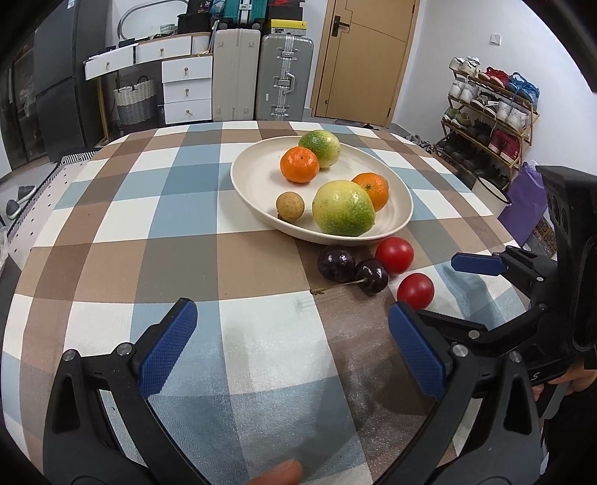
The dark cherry at [334, 261] width?
My estimate is 0.030 meters.
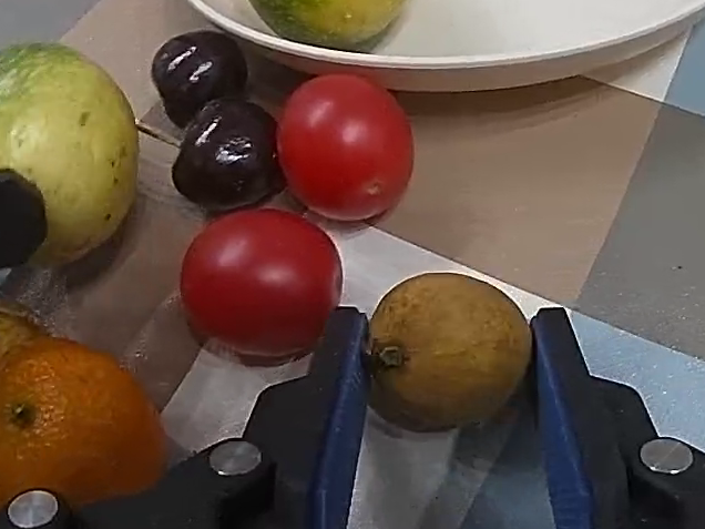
The red tomato at [343, 130] width?
My estimate is 0.029 meters.
